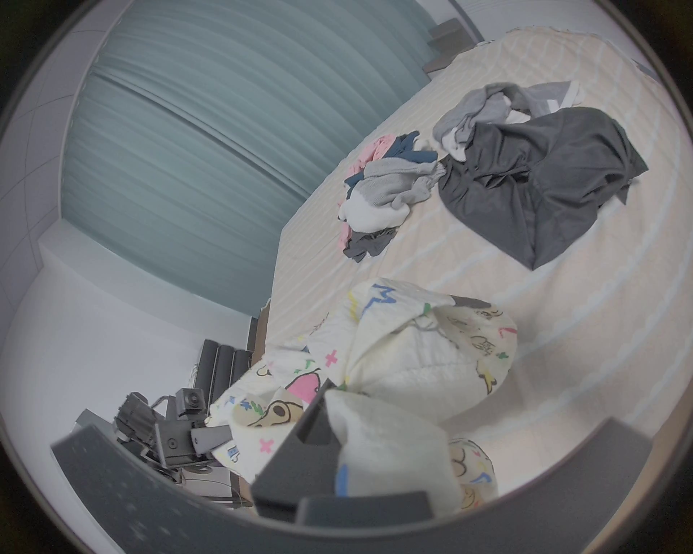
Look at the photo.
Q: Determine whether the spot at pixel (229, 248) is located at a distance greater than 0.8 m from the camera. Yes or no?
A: Yes.
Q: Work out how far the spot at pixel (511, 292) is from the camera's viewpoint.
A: 0.20 m.
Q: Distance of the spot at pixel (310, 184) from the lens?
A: 1.34 m.
